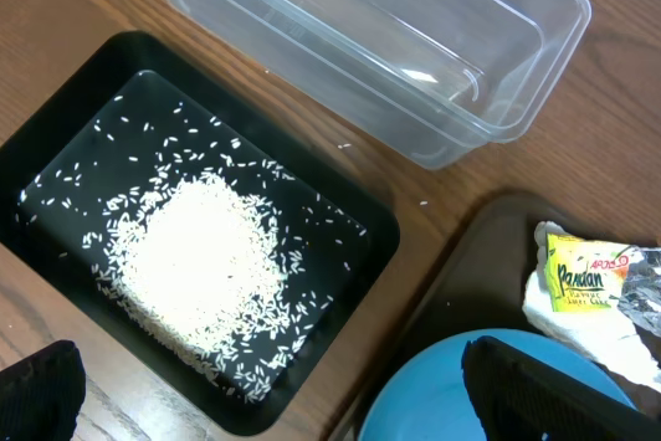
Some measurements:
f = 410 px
Camera's view: is leftward or rightward the way to push the rice at <200, 260> so it ends up touching the yellow-and-silver wrapper at <592, 273>?
rightward
A guess about which side of the rice at <200, 260> the yellow-and-silver wrapper at <592, 273> is on turned out correct. Which side was guessed, left or right?
right
Is the black tray at <9, 180> most distant from the left or right edge of the photo?
right
